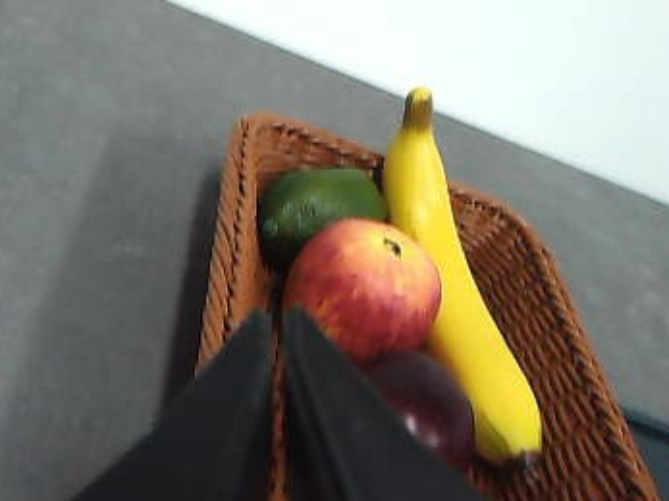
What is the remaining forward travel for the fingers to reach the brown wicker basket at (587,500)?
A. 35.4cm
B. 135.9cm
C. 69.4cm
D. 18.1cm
D.
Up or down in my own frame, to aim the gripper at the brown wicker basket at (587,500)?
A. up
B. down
B.
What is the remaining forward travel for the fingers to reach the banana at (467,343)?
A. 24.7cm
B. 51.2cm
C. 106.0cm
A.
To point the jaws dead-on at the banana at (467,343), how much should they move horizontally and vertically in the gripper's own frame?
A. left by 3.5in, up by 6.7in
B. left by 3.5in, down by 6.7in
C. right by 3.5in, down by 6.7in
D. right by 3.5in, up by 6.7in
C.
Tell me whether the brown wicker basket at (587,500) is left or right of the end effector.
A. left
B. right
B.
